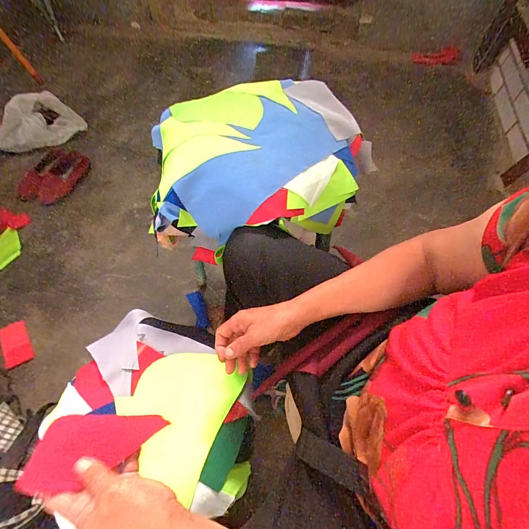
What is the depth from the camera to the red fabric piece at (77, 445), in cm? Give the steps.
Edge pixels: (27, 495), (152, 415)
Real size across the view ≈ 17.2 cm
Size in pixels = √((152 − 27)² + (495 − 415)²) = 148 px
Focal length ≈ 320 px
Distance = focal length × real size / size in pixels = 320 × 17.2 / 148 = 37.2 cm
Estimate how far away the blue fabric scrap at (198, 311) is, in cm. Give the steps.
Edge pixels: (193, 291), (206, 329)
Real size across the view ≈ 12.6 cm
Size in pixels = √((206 − 193)² + (329 − 291)²) = 40 px
Distance = focal length × real size / size in pixels = 320 × 12.6 / 40 = 100.8 cm
